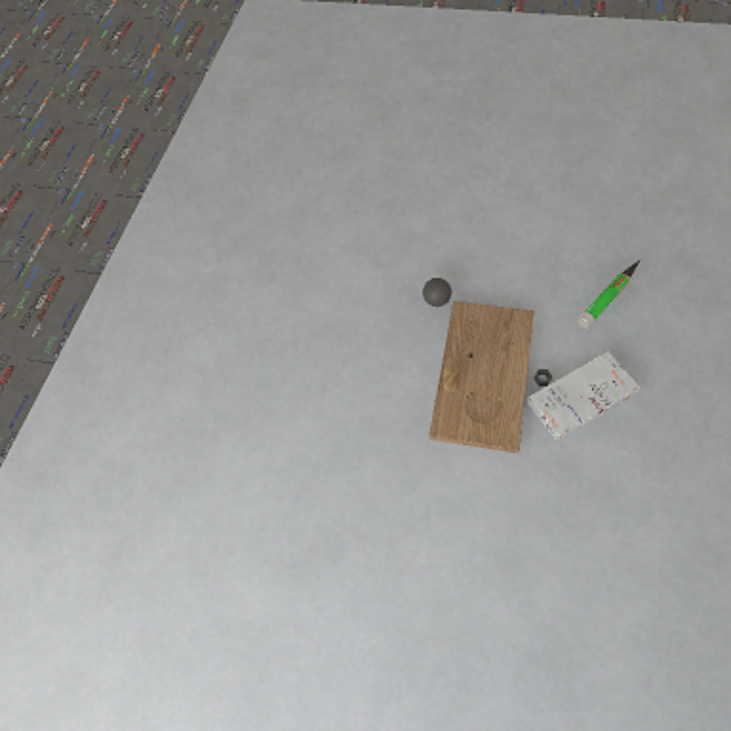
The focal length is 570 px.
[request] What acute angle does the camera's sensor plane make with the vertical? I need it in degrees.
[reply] 62°.
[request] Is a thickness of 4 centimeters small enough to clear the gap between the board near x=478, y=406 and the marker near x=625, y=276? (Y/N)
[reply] Y.
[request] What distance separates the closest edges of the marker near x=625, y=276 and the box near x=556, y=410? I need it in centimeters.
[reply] 4 centimeters.
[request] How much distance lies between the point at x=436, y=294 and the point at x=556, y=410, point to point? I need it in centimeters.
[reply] 22 centimeters.
